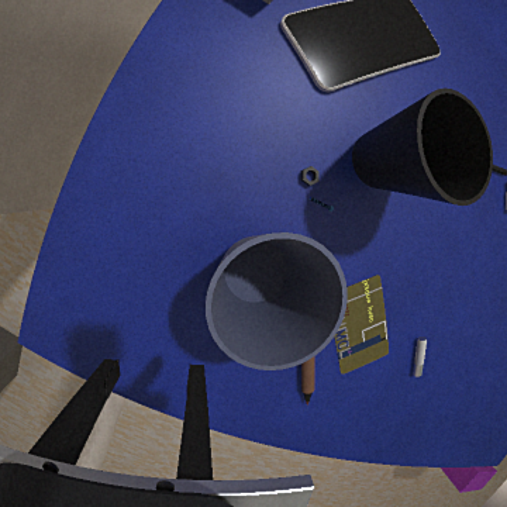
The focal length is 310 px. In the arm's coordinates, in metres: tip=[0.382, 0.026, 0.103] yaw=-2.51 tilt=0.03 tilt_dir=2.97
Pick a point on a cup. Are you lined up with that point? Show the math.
Cup: pixel (276, 300)
Where the gripper would land: (172, 307)
Offset right in the image ≈ 0.081 m
Offset up in the image ≈ 0.010 m
Image right, in the arm's axes = (cos(yaw), sin(yaw)) = (cos(-2.51), sin(-2.51)) = (-0.807, -0.590)
Image up, in the arm's axes = (-sin(yaw), cos(yaw)) = (0.590, -0.807)
Move = offset right × image right + offset up × image up = 0.081 × (-0.807, -0.590) + 0.010 × (0.590, -0.807) = (-0.059, -0.056) m
Goal = tip + move = (0.382, 0.026) + (-0.059, -0.056) = (0.323, -0.030) m
Distance to move = √((-0.059)² + (-0.056)²) = 0.081 m
Lined up (within 0.02 m)? 0.081 ≥ 0.02, so no
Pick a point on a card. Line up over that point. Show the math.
Card: pixel (362, 326)
Where the gripper would land: (172, 307)
Offset right in the image ≈ 0.167 m
Offset up in the image ≈ -0.021 m
Image right, in the arm's axes = (cos(yaw), sin(yaw)) = (cos(-2.51), sin(-2.51)) = (-0.807, -0.590)
Image up, in the arm's axes = (-sin(yaw), cos(yaw)) = (0.590, -0.807)
Move = offset right × image right + offset up × image up = 0.167 × (-0.807, -0.590) + (-0.021) × (0.590, -0.807) = (-0.147, -0.082) m
Goal = tip + move = (0.382, 0.026) + (-0.147, -0.082) = (0.235, -0.056) m
Distance to move = √((-0.147)² + (-0.082)²) = 0.168 m
Lined up to begin with (within 0.02 m)? 0.168 ≥ 0.02, so no
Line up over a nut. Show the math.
Nut: pixel (314, 172)
Where the gripper would land: (172, 307)
Offset right in the image ≈ 0.108 m
Offset up in the image ≈ 0.108 m
Image right, in the arm's axes = (cos(yaw), sin(yaw)) = (cos(-2.51), sin(-2.51)) = (-0.807, -0.590)
Image up, in the arm's axes = (-sin(yaw), cos(yaw)) = (0.590, -0.807)
Move = offset right × image right + offset up × image up = 0.108 × (-0.807, -0.590) + 0.108 × (0.590, -0.807) = (-0.023, -0.151) m
Goal = tip + move = (0.382, 0.026) + (-0.023, -0.151) = (0.359, -0.125) m
Distance to move = √((-0.023)² + (-0.151)²) = 0.153 m
Lined up to begin with (within 0.02 m)? 0.153 ≥ 0.02, so no
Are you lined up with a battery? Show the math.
Battery: pixel (420, 357)
Where the gripper would land: (172, 307)
Offset right in the image ≈ 0.242 m
Offset up in the image ≈ -0.058 m
Image right, in the arm's axes = (cos(yaw), sin(yaw)) = (cos(-2.51), sin(-2.51)) = (-0.807, -0.590)
Image up, in the arm's axes = (-sin(yaw), cos(yaw)) = (0.590, -0.807)
Move = offset right × image right + offset up × image up = 0.242 × (-0.807, -0.590) + (-0.058) × (0.590, -0.807) = (-0.230, -0.096) m
Goal = tip + move = (0.382, 0.026) + (-0.230, -0.096) = (0.152, -0.070) m
Distance to move = √((-0.230)² + (-0.096)²) = 0.249 m
Lined up (within 0.02 m)? 0.249 ≥ 0.02, so no
